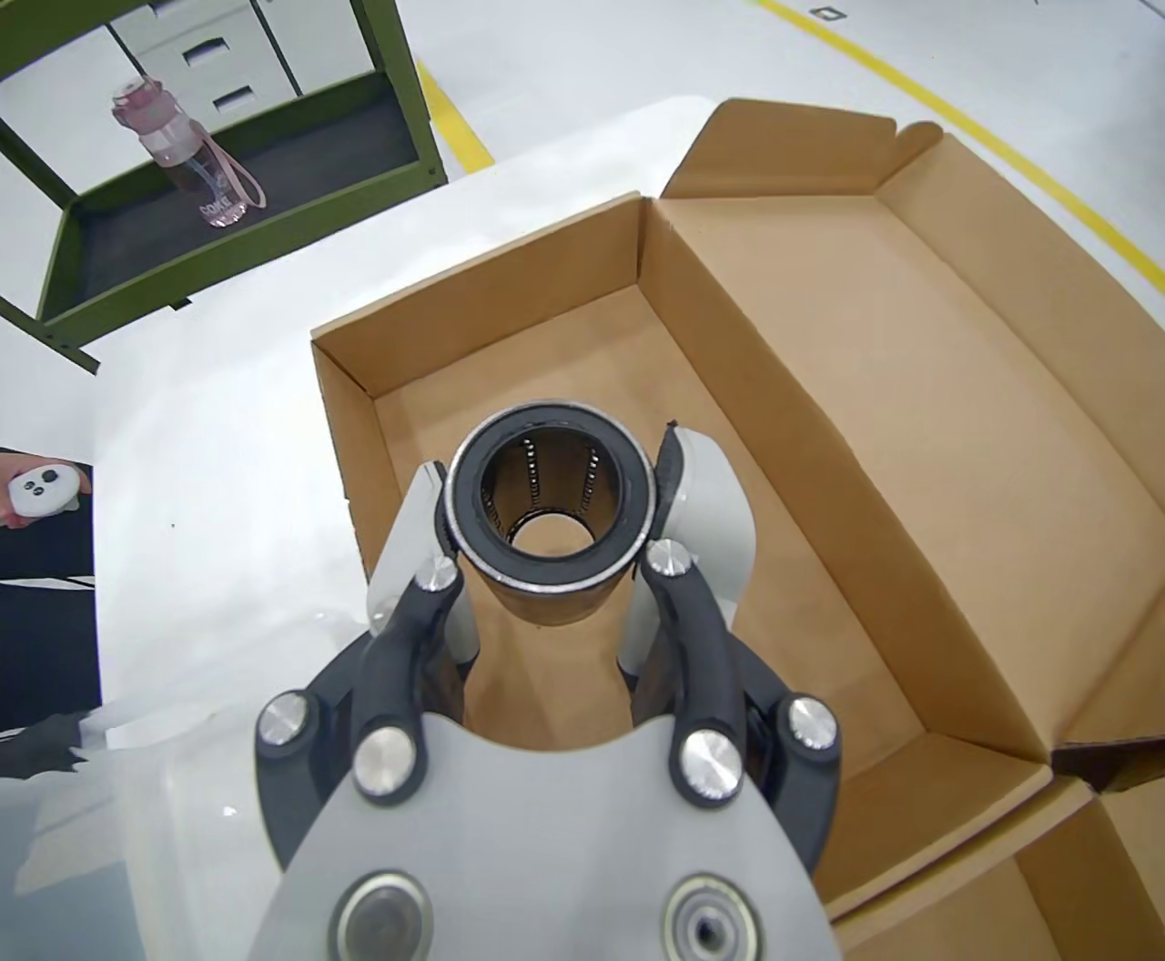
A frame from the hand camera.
For the linear bearing, the width is 5.1 cm.
Out of the pink bottle and the linear bearing, closest to the camera is the linear bearing.
